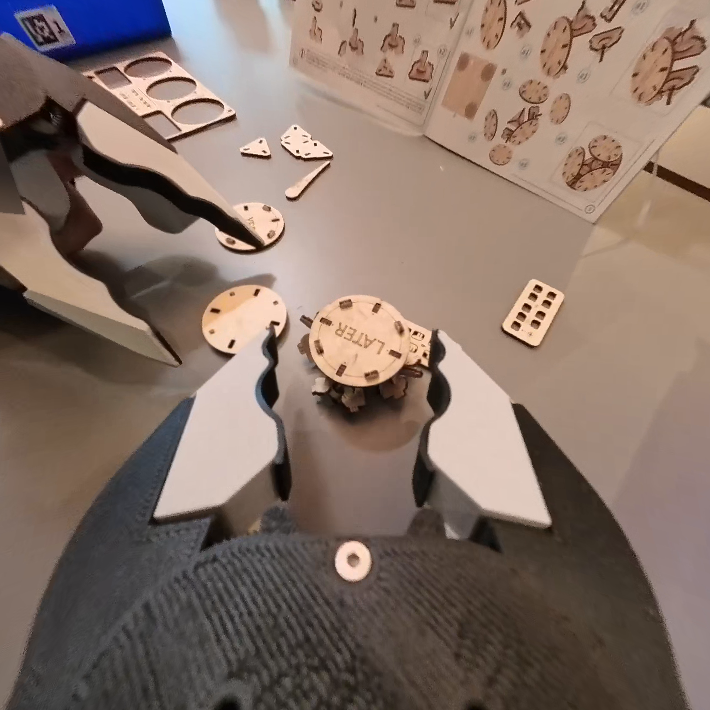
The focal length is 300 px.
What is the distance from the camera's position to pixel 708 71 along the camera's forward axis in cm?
18.4

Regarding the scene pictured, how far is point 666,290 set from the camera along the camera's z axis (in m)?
0.216

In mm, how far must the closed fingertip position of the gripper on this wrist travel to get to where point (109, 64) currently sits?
481

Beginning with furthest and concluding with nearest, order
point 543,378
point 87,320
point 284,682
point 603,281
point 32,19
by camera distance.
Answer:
point 32,19 → point 603,281 → point 543,378 → point 87,320 → point 284,682

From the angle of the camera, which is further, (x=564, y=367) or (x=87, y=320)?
(x=564, y=367)

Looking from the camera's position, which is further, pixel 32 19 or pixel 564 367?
pixel 32 19

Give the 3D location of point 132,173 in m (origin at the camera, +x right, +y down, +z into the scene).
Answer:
(-0.119, -0.096, 0.159)

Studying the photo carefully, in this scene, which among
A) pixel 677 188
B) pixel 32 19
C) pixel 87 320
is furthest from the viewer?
pixel 32 19

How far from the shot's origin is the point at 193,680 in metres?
0.038

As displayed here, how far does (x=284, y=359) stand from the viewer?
0.184m

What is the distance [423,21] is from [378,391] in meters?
0.321

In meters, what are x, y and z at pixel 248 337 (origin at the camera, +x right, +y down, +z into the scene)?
(-0.066, -0.011, 0.185)

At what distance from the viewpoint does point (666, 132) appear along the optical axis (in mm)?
204

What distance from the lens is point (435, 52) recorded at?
26.2cm

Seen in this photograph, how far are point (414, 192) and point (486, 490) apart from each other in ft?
0.856

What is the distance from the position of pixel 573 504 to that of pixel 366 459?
0.350 ft

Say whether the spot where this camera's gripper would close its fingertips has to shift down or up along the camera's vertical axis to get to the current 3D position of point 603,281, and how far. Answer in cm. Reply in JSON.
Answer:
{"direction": "up", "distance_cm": 3.9}

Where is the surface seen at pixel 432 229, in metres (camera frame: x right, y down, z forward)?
(0.063, -0.101, 0.241)

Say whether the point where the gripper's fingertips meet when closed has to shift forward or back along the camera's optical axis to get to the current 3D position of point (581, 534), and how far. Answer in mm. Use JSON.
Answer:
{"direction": "back", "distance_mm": 95}

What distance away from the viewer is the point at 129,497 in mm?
63

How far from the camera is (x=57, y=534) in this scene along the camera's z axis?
0.140 m

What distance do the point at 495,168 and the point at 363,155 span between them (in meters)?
0.123

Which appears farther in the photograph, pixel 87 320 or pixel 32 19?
pixel 32 19

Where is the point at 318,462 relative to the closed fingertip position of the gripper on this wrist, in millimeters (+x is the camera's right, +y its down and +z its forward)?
(-19, 71, 4)

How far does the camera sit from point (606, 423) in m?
0.170

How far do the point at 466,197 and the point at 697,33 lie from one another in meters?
0.147

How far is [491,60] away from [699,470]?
1.054 feet
